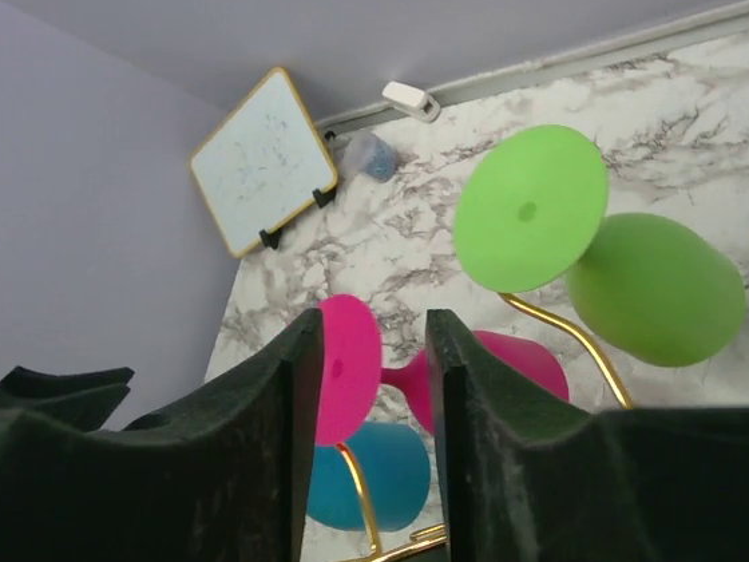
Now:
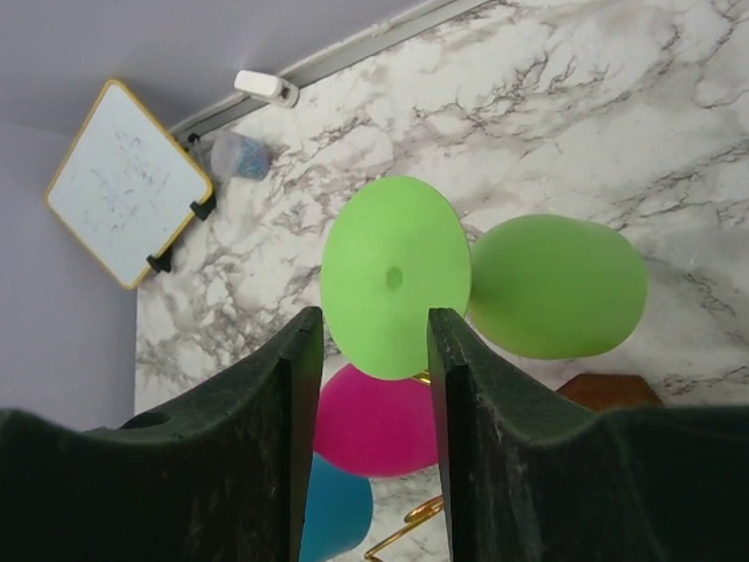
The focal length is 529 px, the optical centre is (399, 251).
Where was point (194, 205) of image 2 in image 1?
[316, 192]
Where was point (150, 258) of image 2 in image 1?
[262, 233]
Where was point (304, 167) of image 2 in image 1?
[428, 178]
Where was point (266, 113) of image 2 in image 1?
[404, 123]
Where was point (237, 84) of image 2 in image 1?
[385, 93]
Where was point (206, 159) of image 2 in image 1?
[337, 156]
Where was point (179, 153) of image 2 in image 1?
[317, 143]
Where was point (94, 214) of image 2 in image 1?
[226, 182]
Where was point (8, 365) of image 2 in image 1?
[118, 295]
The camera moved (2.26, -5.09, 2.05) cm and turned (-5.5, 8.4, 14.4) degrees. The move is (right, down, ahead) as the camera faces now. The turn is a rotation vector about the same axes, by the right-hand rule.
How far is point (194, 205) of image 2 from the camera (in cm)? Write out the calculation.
Match in image 1: (316, 192)
Lens distortion: small
Corrected for the turn = (316, 192) rotated by (5.5, -8.4, -14.4) degrees = (214, 171)
Shift in y = 171 − 205 = -34 px
Pixels from centre = 171 − 251 = -80 px
Depth = (focal length × move down − pixels from centre × move ahead) / shift = (529 × (-5.09) − (-80) × 2.05) / (-34) = (-2692.61 − (-164)) / (-34) = -2528.61 / (-34) = 74.4 cm
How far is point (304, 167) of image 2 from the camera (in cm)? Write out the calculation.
Match in image 1: (428, 178)
Lens distortion: small
Corrected for the turn = (428, 178) rotated by (5.5, -8.4, -14.4) degrees = (325, 130)
Shift in y = 130 − 167 = -37 px
Pixels from centre = 130 − 251 = -121 px
Depth = (focal length × move down − pixels from centre × move ahead) / shift = (529 × (-5.09) − (-121) × 2.05) / (-37) = (-2692.61 − (-248.05)) / (-37) = -2444.56 / (-37) = 66.1 cm
